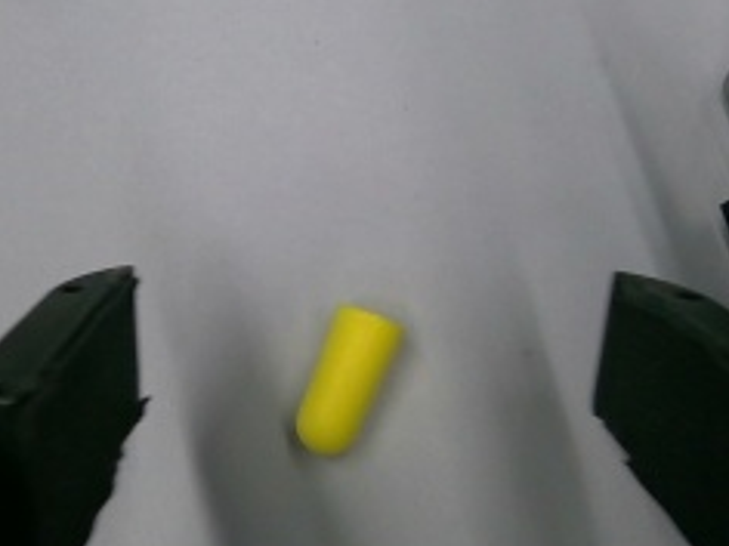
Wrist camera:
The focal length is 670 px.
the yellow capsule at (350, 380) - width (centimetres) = 1.1
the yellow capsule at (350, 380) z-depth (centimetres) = 10.9
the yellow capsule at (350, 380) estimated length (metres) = 0.024
